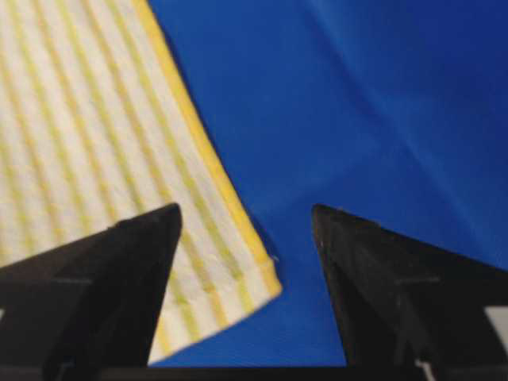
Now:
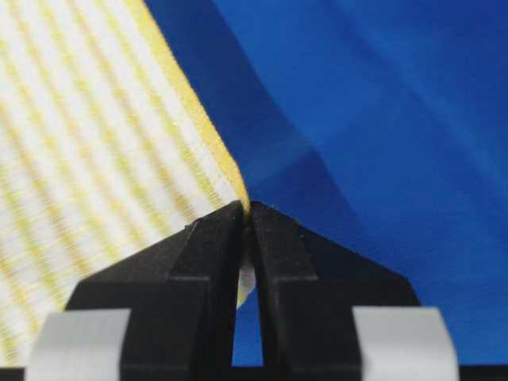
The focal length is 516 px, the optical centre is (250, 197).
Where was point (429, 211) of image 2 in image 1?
hidden
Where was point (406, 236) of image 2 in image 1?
hidden
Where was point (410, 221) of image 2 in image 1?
hidden
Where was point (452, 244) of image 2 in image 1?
hidden
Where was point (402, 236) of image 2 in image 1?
hidden
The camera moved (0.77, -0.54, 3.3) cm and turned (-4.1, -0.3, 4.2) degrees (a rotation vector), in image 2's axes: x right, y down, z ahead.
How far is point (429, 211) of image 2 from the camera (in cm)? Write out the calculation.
Match in image 1: hidden, so can't triangulate
Depth: about 20.6 cm
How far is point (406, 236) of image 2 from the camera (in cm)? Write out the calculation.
Match in image 1: hidden, so can't triangulate
Depth: about 20.4 cm
